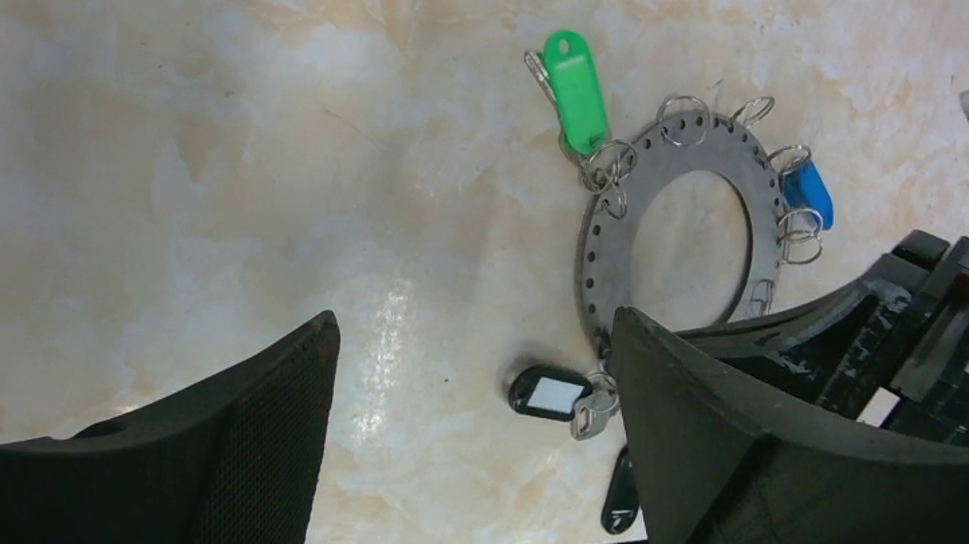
Query: If the robot grabbed the blue tag at (x=806, y=192) when it meant to grab the green-tagged key at (x=570, y=62), did it err to the left or right?
A) right
B) left
Result: A) right
Query: Which of the green-tagged key at (x=570, y=62) or the blue tag at (x=806, y=192) survives longer if the picture is cropped downward from its top?
A) the blue tag
B) the green-tagged key
Result: A) the blue tag
Query: If you crop this photo a little at a time from the bottom edge, which of the green-tagged key at (x=570, y=62) or the blue tag at (x=806, y=192) gets cut off first?
A) the blue tag
B) the green-tagged key
Result: A) the blue tag
Query: If this photo were mirrored horizontally, would the blue tag at (x=806, y=192) appear to the left or right of the green-tagged key at (x=570, y=62)?
A) right
B) left
Result: B) left
